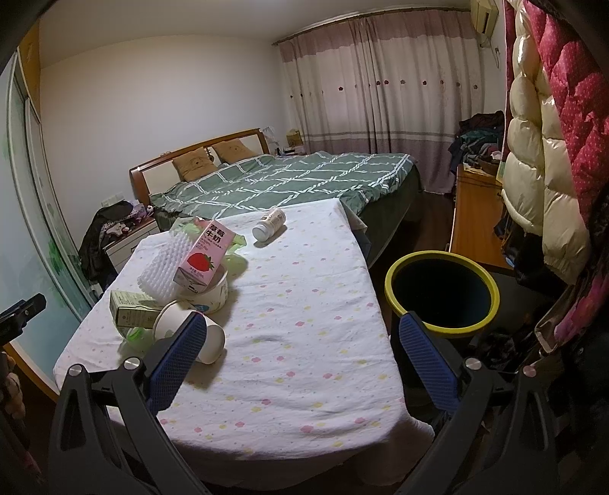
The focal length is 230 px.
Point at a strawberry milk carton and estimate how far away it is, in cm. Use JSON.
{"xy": [195, 272], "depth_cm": 29.4}
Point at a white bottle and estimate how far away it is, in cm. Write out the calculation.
Pixel: (273, 219)
Opposite edges: (255, 238), (282, 210)
Span in pixels = sqrt((282 - 255)^2 + (238 - 210)^2) = 39 px
Real span: about 9.2 cm
Depth = focal length * real span / span in pixels = 230 * 9.2 / 39 = 54.3 cm
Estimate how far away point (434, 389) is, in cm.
6.7
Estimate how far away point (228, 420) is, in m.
0.189
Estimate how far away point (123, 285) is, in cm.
45.7
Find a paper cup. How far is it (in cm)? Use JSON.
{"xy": [176, 312], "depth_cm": 27.1}
